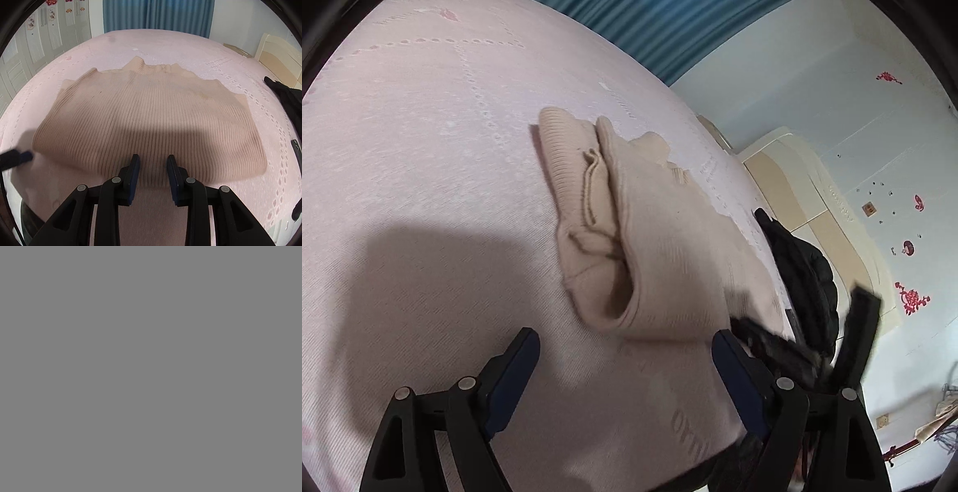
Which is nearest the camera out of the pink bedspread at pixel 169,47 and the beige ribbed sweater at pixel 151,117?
beige ribbed sweater
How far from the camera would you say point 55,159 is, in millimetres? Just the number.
112
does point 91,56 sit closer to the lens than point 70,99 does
No.
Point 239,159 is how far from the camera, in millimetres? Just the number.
116
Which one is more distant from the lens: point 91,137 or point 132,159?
point 91,137
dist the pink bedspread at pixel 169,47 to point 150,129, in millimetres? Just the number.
498
